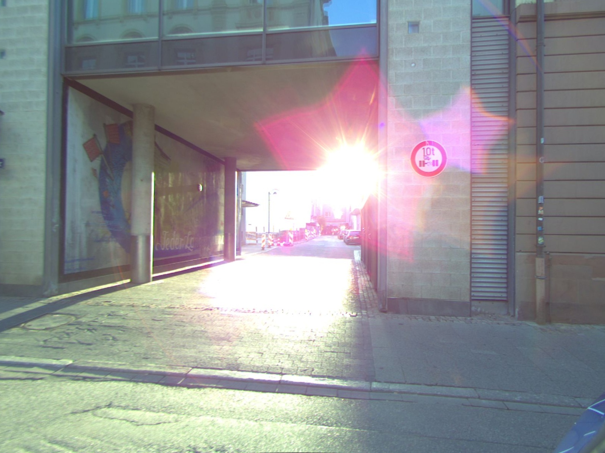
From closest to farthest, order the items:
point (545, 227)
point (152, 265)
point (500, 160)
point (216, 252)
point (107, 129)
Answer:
point (545, 227) < point (500, 160) < point (107, 129) < point (152, 265) < point (216, 252)

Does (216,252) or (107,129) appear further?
(216,252)

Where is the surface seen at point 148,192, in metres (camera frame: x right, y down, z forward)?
(-3.76, -0.81, 9.09)

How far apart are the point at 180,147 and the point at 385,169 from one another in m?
8.38

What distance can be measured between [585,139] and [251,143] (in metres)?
9.81

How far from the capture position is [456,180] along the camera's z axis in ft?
19.9

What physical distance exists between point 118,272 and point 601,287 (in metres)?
9.66

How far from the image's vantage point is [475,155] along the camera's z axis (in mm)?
6226

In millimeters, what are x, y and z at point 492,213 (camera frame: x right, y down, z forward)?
(3106, -205, 6191)

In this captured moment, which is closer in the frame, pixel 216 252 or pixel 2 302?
pixel 2 302

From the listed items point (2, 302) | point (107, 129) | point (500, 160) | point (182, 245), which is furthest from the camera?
point (182, 245)

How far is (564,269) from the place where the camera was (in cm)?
576

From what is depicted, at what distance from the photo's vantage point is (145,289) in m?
8.00

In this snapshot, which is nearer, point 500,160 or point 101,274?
point 500,160

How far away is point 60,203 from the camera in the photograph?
7298 millimetres

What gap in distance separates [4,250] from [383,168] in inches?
287

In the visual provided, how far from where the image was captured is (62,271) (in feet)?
24.3

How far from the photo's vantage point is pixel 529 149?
5.95 meters

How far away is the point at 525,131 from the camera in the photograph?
5.90 m

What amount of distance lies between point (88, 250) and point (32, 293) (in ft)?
4.40

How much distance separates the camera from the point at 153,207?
926 centimetres

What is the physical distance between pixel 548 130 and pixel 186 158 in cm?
1056

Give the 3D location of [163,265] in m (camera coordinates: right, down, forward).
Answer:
(-4.22, 1.16, 11.39)
